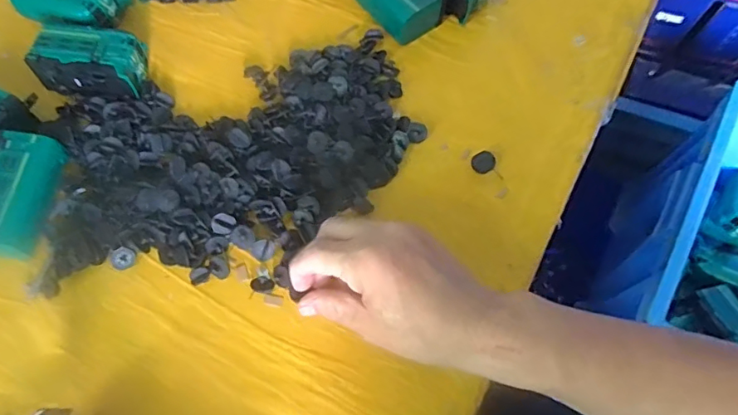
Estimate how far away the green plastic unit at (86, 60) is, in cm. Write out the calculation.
Edge pixels: (25, 56), (148, 68)
True size: about 10.8 cm
Size in the image = sqrt((148 - 25)^2 + (68 - 56)^2) = 124 px
Focal length: about 520 px
Depth = focal length * true size / size in the image = 520 * 10.8 / 124 = 45.3 cm
